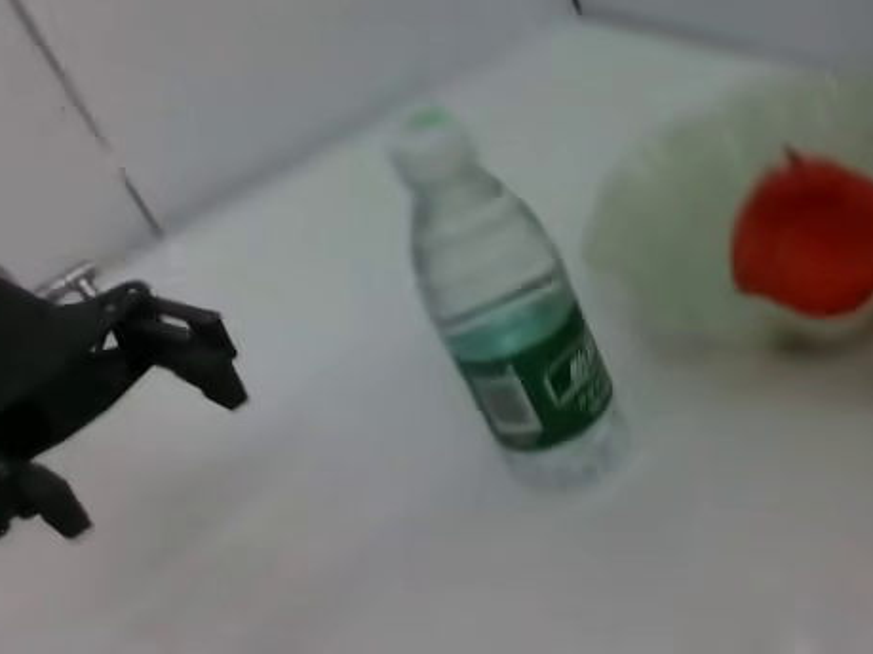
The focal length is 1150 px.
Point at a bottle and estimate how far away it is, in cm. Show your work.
Pixel: (499, 297)
Endpoints: (436, 330), (564, 266)
Size in pixels = sqrt((564 - 436)^2 + (330 - 266)^2) = 143 px
Actual size: about 5.9 cm
Distance from the camera = focal length * actual size / size in pixels = 1150 * 5.9 / 143 = 47.4 cm
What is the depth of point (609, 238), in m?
0.58
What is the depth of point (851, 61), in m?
0.75
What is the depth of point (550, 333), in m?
0.47
